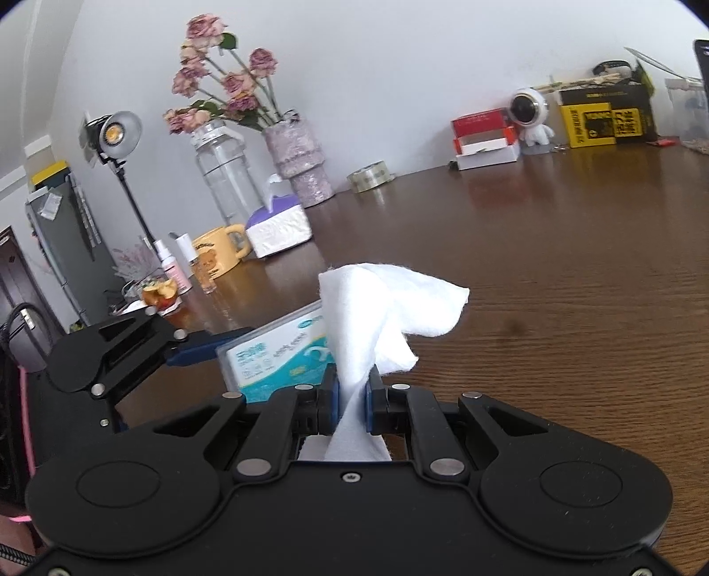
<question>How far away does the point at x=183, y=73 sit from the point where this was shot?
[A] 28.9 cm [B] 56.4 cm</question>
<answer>B</answer>
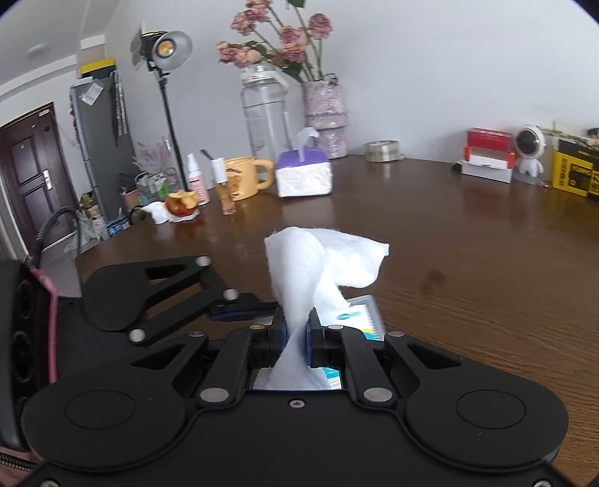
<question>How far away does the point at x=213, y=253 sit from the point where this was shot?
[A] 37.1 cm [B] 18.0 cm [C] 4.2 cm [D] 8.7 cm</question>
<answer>A</answer>
